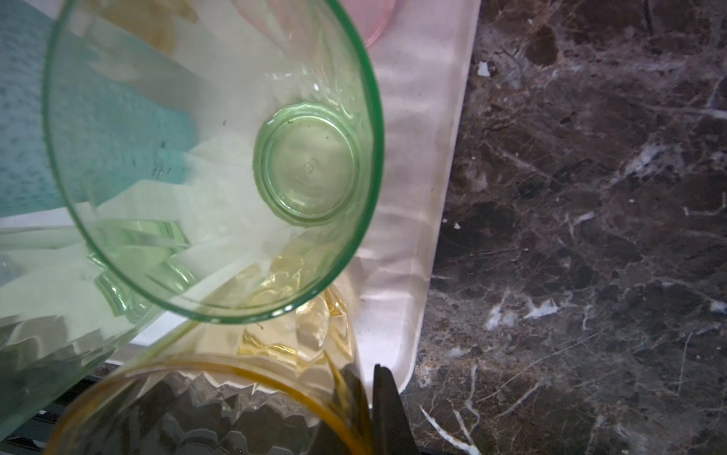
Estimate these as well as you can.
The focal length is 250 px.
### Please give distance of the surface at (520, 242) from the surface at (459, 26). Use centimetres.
11 cm

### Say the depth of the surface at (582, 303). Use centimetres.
15 cm

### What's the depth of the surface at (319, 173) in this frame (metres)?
0.15 m

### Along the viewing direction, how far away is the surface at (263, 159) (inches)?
6 in

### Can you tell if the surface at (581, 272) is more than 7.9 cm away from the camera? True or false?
true

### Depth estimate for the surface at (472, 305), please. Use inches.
6 in

